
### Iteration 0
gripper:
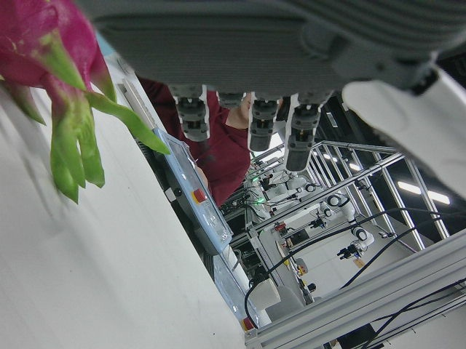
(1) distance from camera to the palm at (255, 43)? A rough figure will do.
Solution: 8 cm.

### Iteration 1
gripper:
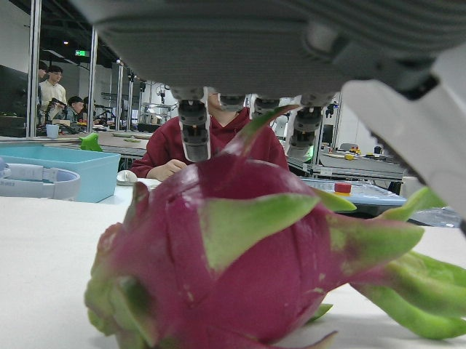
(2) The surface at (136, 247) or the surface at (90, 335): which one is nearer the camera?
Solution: The surface at (136, 247).

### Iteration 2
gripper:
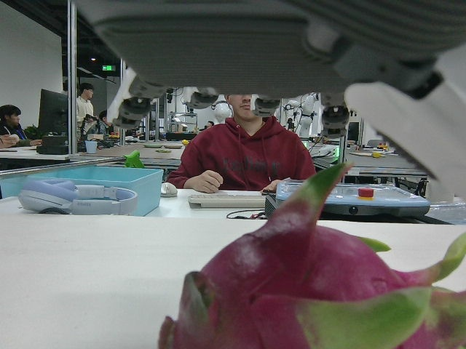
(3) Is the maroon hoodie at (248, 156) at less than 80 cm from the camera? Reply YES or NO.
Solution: NO.

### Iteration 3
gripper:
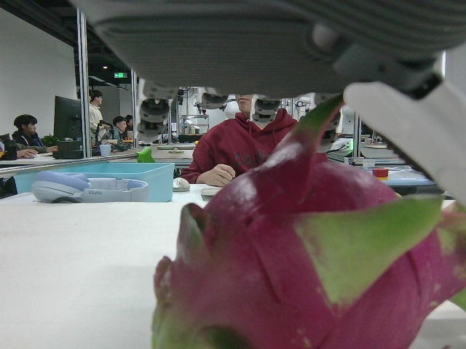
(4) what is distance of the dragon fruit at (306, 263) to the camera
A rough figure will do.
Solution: 10 cm.
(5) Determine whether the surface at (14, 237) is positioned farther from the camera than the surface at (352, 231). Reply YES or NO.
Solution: YES.
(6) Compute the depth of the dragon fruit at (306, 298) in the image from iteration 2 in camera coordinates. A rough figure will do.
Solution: 13 cm.

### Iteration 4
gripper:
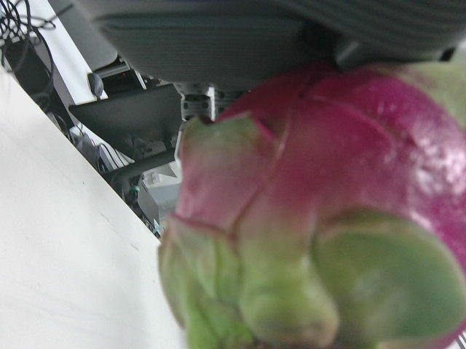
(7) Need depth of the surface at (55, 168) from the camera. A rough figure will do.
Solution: 66 cm.
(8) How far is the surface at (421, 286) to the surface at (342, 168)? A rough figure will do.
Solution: 3 cm.
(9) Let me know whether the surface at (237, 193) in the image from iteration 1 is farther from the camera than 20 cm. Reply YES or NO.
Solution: NO.
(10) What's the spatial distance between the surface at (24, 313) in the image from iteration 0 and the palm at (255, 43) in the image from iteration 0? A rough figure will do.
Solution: 22 cm.
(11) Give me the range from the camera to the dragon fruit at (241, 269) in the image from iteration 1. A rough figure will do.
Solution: 13 cm.
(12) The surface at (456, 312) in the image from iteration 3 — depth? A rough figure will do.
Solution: 21 cm.
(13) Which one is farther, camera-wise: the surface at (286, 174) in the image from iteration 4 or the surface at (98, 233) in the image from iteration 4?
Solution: The surface at (98, 233) in the image from iteration 4.
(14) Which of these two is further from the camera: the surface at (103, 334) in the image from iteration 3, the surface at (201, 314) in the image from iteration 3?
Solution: The surface at (103, 334) in the image from iteration 3.
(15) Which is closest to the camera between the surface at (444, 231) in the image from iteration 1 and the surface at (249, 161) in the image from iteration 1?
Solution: The surface at (249, 161) in the image from iteration 1.
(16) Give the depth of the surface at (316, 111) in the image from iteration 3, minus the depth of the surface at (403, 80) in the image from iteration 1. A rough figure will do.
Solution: 6 cm.
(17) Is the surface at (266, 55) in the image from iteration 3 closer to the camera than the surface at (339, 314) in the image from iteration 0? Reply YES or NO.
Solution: YES.
